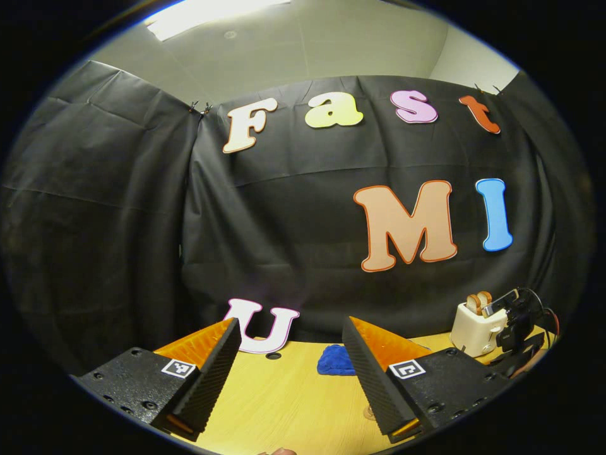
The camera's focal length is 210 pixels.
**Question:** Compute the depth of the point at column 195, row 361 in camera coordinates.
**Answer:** 7.1 cm

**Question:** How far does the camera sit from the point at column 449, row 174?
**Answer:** 53.8 cm

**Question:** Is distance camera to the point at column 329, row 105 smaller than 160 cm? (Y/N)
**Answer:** Y

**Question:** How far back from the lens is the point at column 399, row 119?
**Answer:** 60.4 cm

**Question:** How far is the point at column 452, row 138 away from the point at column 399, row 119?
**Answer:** 23.2 cm

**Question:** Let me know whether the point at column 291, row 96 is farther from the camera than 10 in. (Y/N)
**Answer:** Y

